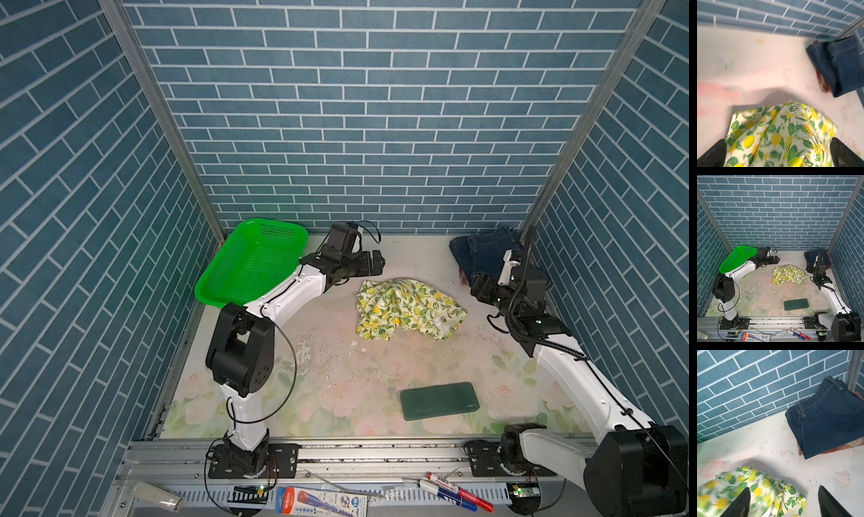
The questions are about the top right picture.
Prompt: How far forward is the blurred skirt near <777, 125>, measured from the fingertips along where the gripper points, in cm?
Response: 9.1 centimeters

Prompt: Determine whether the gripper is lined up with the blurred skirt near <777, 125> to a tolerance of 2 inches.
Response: Nope

